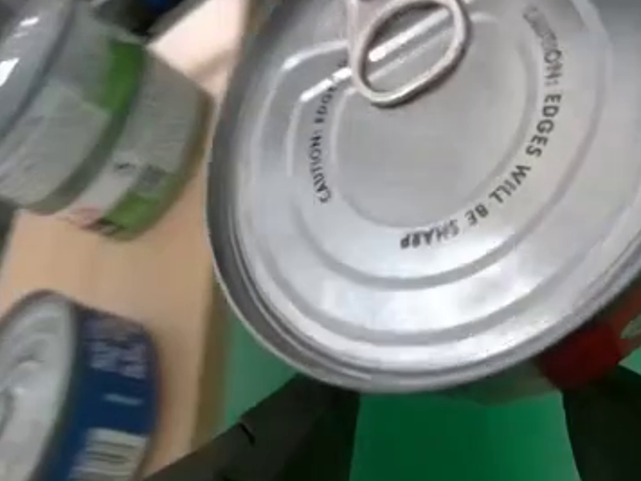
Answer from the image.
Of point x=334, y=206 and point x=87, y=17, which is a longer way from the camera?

point x=87, y=17

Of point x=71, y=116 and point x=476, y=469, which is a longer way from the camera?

point x=476, y=469

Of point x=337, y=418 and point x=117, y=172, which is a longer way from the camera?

point x=117, y=172

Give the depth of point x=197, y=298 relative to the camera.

21.6 centimetres

